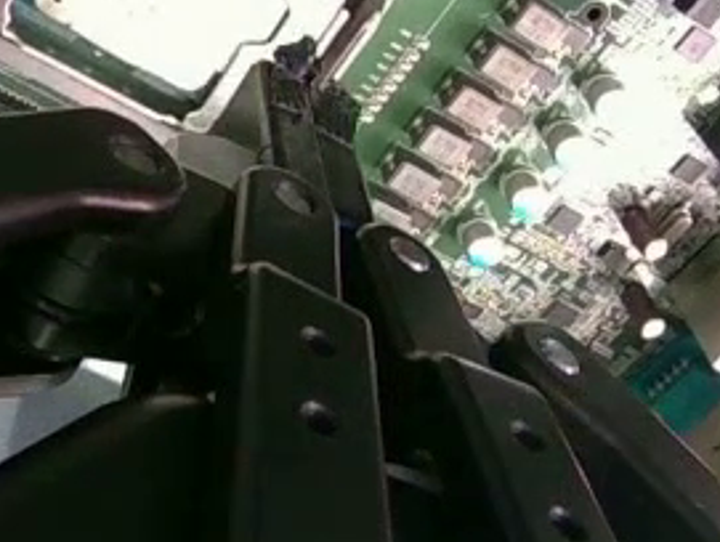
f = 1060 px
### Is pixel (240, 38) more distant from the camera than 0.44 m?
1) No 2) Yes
1

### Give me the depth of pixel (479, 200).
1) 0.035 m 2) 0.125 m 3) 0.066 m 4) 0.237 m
4

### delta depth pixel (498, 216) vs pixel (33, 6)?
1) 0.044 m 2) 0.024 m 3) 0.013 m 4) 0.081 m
1

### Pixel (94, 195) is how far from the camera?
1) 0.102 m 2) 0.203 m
1

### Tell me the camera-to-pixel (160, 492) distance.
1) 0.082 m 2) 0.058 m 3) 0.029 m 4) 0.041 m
1

